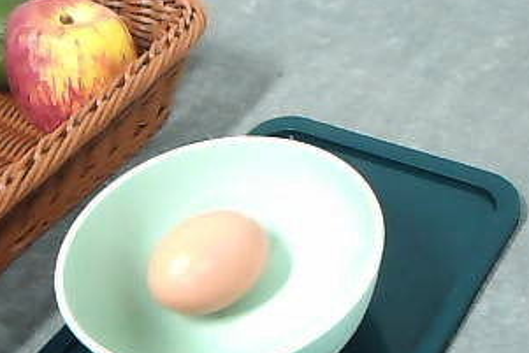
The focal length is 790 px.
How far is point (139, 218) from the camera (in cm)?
35.7
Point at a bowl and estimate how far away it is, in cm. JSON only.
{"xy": [129, 213], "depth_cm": 35.3}
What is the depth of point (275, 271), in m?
0.368
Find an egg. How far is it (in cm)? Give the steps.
Pixel: (208, 262)
Edges: (148, 262), (266, 262)
Span in the image = 266 - 148 = 118 px
True span: about 5.3 cm
Distance = focal length * true span / span in the image = 790 * 5.3 / 118 = 35.5 cm
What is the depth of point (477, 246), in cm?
38.4
